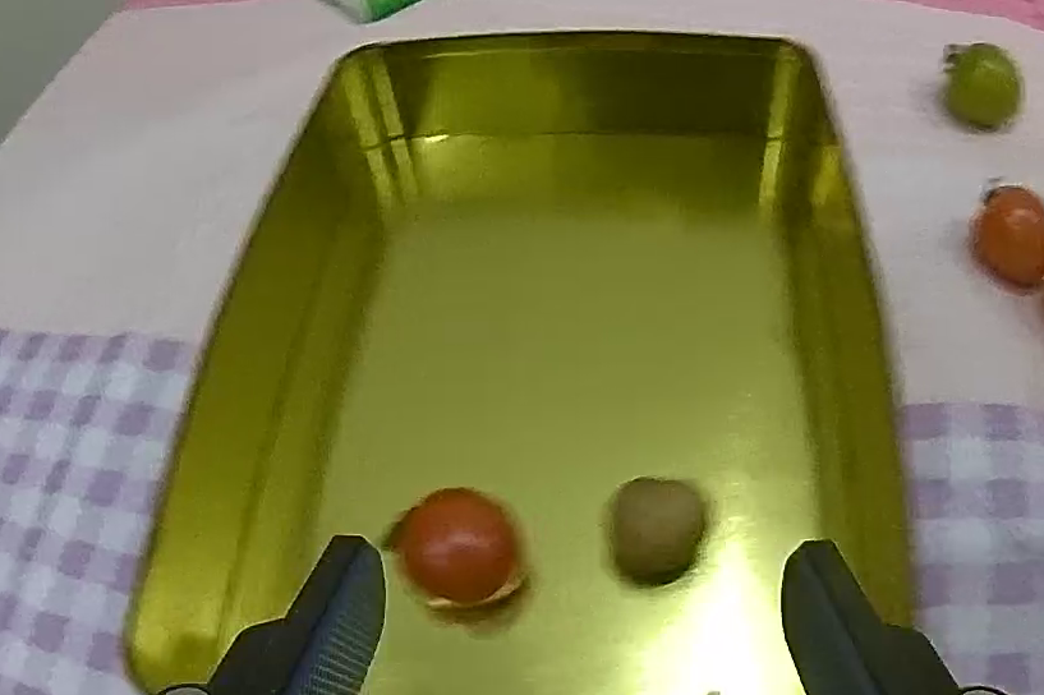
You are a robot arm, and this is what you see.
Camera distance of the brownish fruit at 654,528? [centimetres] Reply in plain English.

The range from the camera to the brownish fruit at 654,528 is 18.7 centimetres.

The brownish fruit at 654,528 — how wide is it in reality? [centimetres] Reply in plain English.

Width-wise, the brownish fruit at 654,528 comes in at 2.5 centimetres.

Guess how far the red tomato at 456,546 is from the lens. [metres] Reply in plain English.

Relative to the camera, the red tomato at 456,546 sits at a depth of 0.181 metres.

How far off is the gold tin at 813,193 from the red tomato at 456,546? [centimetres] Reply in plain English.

Measured point to point, the red tomato at 456,546 and the gold tin at 813,193 are 16.2 centimetres apart.

